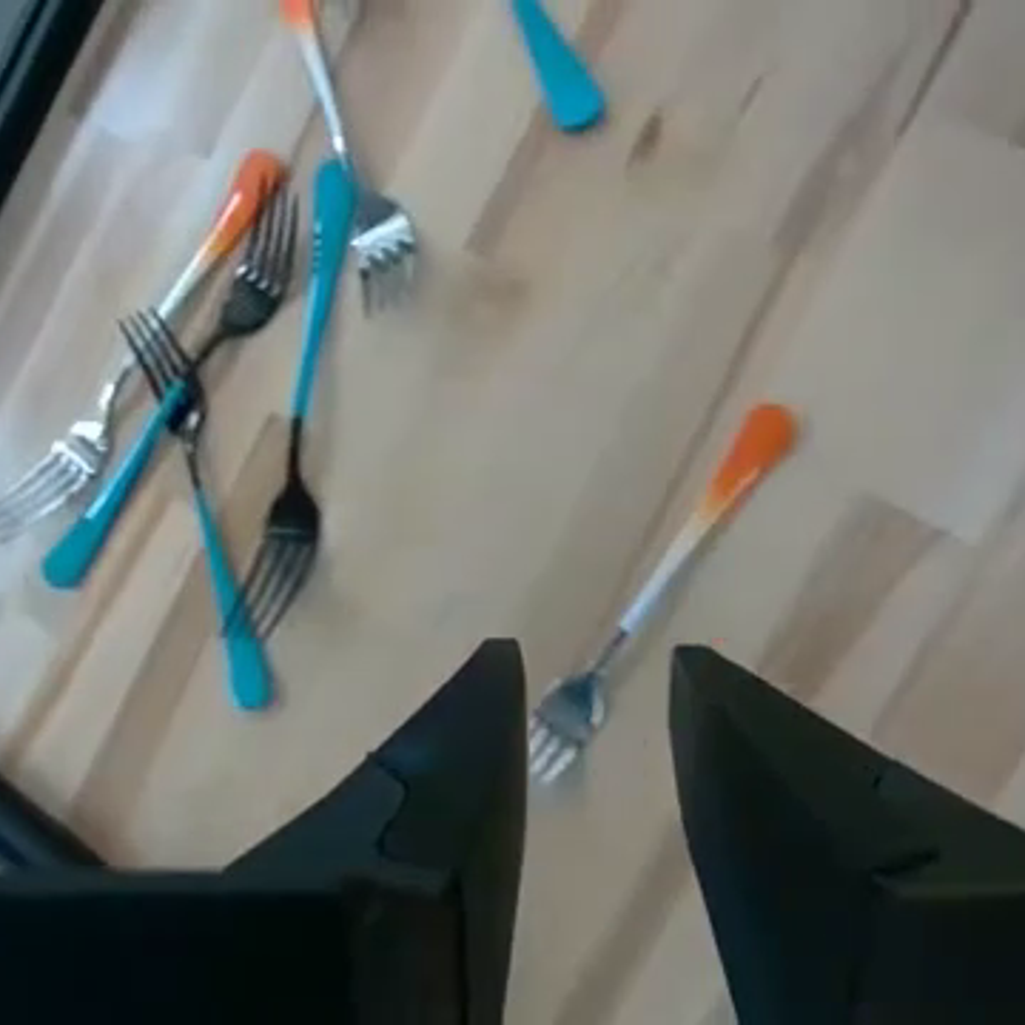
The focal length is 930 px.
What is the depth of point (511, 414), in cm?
35.8
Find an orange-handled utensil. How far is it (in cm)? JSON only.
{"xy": [263, 169], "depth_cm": 39.5}
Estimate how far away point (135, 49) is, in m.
0.425
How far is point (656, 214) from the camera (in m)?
0.347
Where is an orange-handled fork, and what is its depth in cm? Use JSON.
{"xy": [573, 710], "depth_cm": 34.0}
